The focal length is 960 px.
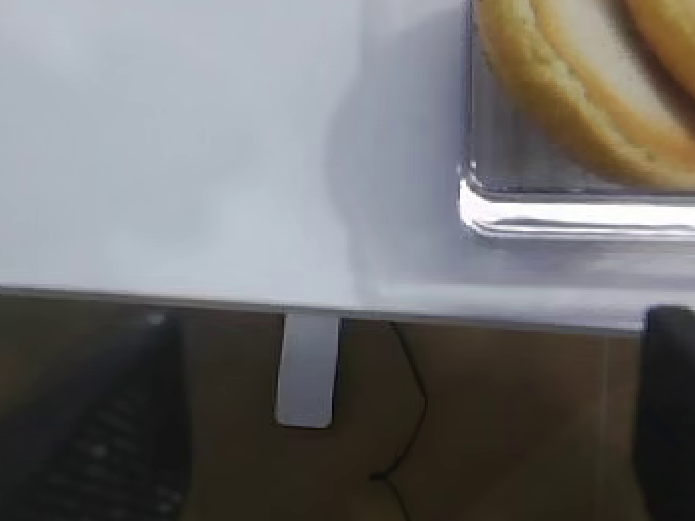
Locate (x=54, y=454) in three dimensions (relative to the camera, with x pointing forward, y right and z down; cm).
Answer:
(8.6, -2.5, 1.7)

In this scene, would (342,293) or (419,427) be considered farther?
(419,427)

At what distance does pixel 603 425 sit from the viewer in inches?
42.42

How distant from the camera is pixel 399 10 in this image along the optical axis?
326mm

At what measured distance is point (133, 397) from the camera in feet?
0.338

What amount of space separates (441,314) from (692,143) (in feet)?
0.300

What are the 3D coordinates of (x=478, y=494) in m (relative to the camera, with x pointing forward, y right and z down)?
(1.073, 0.144, 0.255)

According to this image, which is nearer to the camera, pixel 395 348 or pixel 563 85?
pixel 563 85

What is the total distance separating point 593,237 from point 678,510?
0.157m

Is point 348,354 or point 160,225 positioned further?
point 348,354

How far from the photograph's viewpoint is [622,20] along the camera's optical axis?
261 mm

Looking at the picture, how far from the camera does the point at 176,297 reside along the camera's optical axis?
312mm

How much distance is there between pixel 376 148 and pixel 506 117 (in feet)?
0.181

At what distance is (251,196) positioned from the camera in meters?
0.317

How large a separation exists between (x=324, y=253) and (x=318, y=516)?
2.724 feet

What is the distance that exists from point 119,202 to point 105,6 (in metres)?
0.073

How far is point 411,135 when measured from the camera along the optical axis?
0.315 meters

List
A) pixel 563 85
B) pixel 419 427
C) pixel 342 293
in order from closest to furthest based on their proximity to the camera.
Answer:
1. pixel 563 85
2. pixel 342 293
3. pixel 419 427

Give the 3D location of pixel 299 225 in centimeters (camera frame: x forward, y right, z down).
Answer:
(31.2, -1.6, -1.1)

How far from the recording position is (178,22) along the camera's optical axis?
13.19 inches

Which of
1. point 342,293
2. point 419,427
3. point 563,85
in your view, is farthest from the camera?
point 419,427

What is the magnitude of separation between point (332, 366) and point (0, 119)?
80.7cm

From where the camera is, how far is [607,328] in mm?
293
